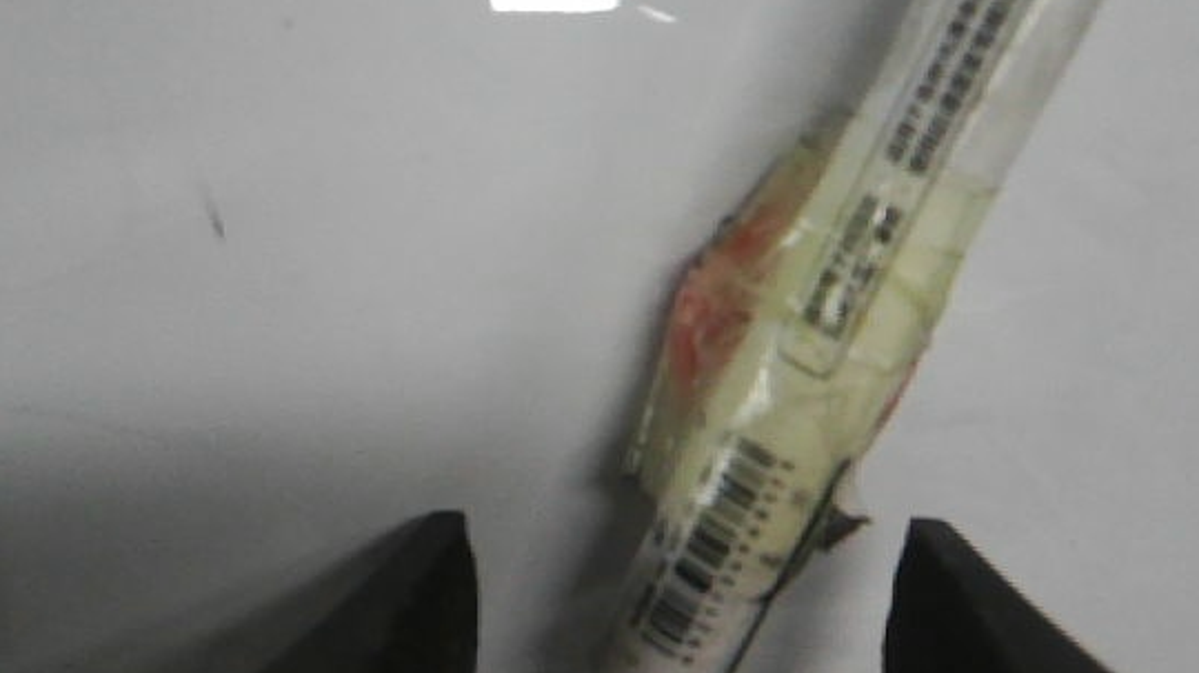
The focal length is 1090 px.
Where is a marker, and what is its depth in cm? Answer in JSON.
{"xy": [804, 316], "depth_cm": 10.3}
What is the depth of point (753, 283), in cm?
10.7
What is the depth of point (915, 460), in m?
0.140
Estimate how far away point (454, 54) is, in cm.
10.7
